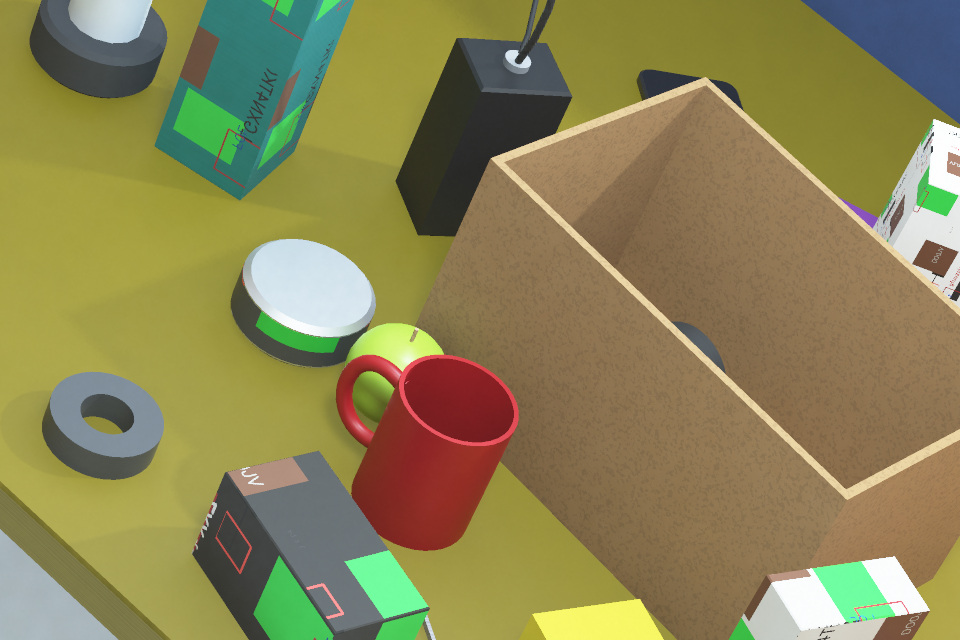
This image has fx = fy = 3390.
From where the picture was taken, the mug at (428, 446) is about 1.93 m away.
Measured in 3D, the distance from the can at (302, 302) to the box at (303, 558) is 0.25 m.
The can at (302, 302) lies at roughly 2.05 m from the camera.
